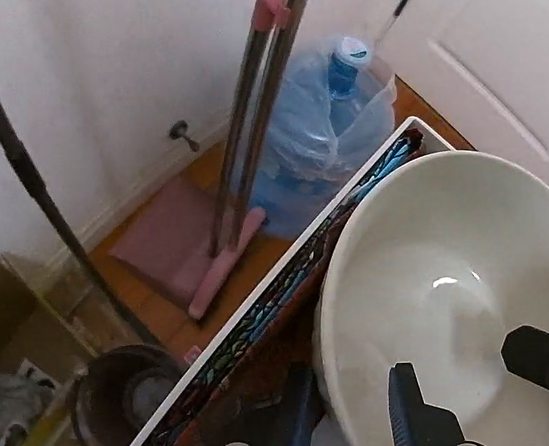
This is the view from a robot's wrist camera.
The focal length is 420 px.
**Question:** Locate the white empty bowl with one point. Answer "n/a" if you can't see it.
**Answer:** 461,289

